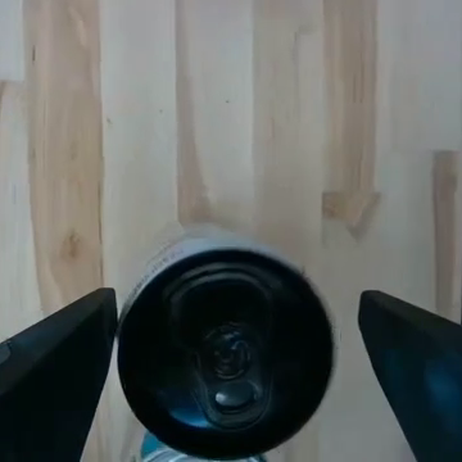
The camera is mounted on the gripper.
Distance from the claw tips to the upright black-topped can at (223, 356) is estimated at 1.3 centimeters.
